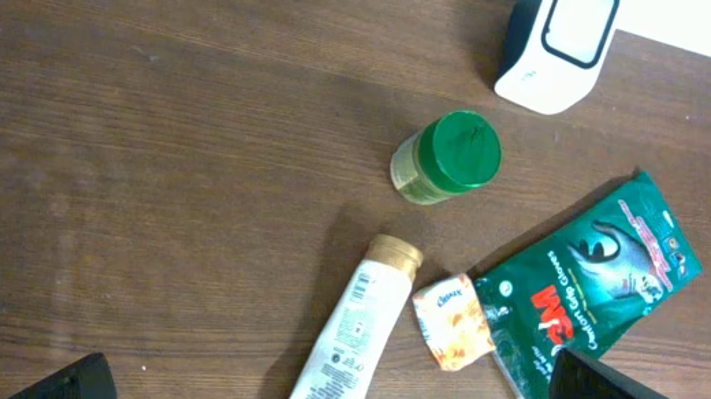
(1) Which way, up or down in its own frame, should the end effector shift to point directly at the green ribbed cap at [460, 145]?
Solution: The gripper should go down.
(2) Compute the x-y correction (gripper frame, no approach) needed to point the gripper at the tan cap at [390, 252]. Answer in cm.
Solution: The gripper should go 4.7 centimetres right and 11.5 centimetres down.
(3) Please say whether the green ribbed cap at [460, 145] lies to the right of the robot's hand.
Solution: Yes
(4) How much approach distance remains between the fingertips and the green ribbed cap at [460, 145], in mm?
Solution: Around 280 millimetres forward.
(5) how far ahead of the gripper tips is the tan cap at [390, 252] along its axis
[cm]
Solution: Estimated 25.2 centimetres.
